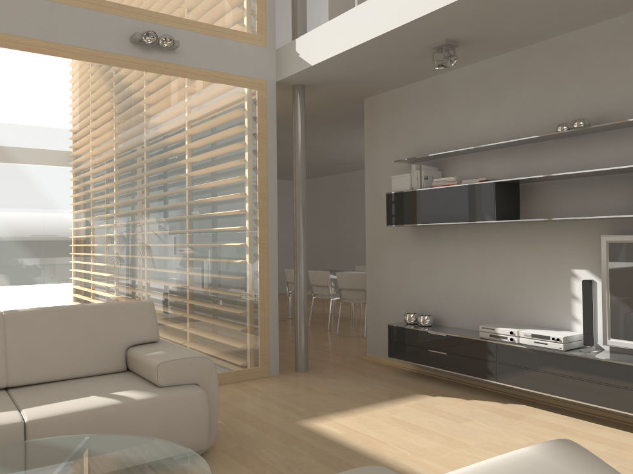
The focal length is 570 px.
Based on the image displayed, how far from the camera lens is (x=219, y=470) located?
306 centimetres

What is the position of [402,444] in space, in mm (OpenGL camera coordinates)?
(517, -1242, -3432)

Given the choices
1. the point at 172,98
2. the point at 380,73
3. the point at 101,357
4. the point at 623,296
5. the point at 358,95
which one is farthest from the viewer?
the point at 358,95

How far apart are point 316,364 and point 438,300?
1.41 m

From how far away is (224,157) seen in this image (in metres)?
4.95

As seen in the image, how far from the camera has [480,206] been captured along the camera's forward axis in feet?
14.3

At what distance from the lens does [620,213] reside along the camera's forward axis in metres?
3.80

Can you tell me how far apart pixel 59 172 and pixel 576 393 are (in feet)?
12.8

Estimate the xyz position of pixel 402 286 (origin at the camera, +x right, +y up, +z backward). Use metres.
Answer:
(0.83, -0.48, -5.49)

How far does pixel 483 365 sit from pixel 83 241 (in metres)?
3.16

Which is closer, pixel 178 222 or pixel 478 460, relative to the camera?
pixel 478 460

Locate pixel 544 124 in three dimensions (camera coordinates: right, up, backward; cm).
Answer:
(170, 84, -425)

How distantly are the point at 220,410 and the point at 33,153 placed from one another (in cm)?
229

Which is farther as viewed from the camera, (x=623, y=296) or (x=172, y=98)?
(x=172, y=98)

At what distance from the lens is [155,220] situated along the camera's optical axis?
15.1ft

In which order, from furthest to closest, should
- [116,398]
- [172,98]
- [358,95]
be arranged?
[358,95] → [172,98] → [116,398]

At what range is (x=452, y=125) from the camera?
4972 mm

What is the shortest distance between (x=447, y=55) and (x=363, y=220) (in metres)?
7.69

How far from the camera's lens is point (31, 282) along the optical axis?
407 centimetres

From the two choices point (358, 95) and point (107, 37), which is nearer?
point (107, 37)

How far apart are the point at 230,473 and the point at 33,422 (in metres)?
1.01

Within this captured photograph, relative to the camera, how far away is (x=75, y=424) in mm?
2747

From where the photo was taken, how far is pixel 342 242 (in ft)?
40.8
